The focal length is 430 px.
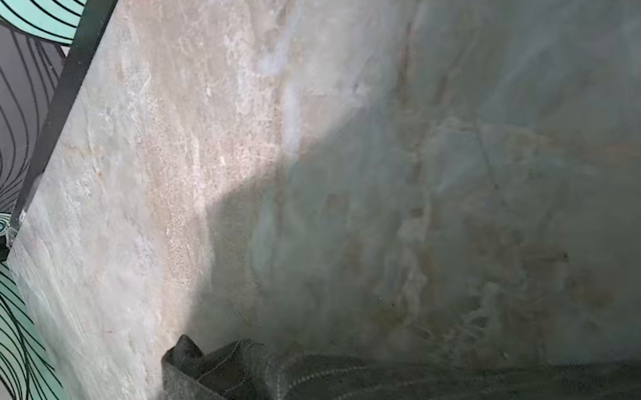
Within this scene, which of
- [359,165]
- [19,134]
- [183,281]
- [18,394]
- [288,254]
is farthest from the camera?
[18,394]

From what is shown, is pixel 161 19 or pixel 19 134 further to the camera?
pixel 19 134

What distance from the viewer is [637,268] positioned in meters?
0.103

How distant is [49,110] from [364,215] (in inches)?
11.64

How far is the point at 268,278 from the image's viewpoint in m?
0.180

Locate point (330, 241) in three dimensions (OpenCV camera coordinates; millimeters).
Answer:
(3, 15, 154)

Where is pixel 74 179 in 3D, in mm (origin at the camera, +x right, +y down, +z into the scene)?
(-177, -14, 288)

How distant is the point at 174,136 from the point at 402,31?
4.68 inches

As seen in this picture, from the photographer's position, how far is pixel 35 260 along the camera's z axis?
40.6 cm

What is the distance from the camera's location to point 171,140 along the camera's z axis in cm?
20.1

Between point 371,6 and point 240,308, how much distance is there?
13.2cm

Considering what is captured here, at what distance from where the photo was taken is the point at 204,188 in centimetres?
19.4

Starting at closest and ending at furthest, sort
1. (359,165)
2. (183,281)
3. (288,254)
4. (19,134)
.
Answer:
1. (359,165)
2. (288,254)
3. (183,281)
4. (19,134)

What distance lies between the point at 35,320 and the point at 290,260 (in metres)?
0.486

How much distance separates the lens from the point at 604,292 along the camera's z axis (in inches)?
4.23

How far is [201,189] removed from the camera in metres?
0.196

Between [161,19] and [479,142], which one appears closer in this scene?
[479,142]

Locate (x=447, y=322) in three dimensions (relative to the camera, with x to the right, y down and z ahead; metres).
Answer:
(0.038, 0.036, 0.133)

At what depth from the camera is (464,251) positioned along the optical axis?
0.125 metres

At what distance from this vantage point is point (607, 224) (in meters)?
0.105

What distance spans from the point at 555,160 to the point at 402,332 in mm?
66

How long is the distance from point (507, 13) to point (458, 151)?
0.100ft

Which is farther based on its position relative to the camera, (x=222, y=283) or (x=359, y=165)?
(x=222, y=283)
